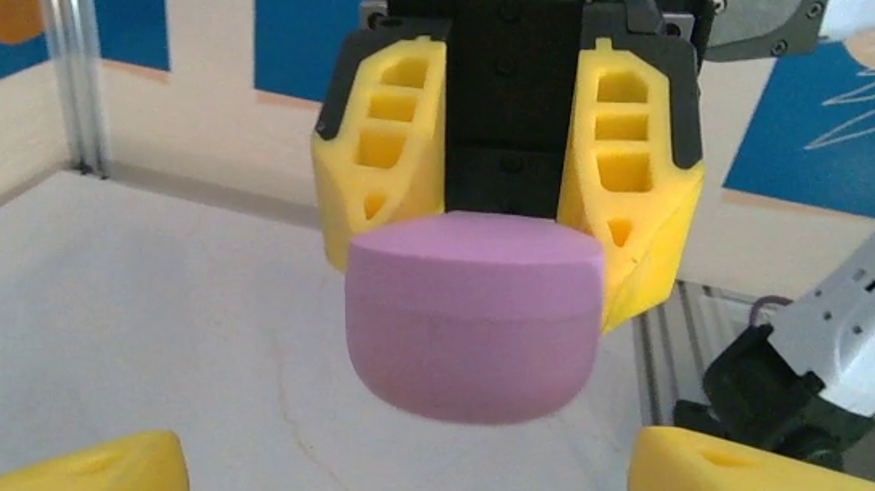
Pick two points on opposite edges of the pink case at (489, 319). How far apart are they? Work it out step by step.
Physical span ~ 3.5 cm
Endpoints: (345, 319), (601, 319)
Span in the image = 601 - 345 = 256 px
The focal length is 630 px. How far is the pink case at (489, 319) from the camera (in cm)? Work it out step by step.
Depth = focal length * physical span / span in the image = 630 * 3.5 / 256 = 8.6 cm
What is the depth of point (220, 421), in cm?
49.1
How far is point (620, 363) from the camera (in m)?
0.602
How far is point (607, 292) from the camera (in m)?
0.111
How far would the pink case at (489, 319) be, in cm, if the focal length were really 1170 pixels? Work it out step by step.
Depth = focal length * physical span / span in the image = 1170 * 3.5 / 256 = 16.0 cm
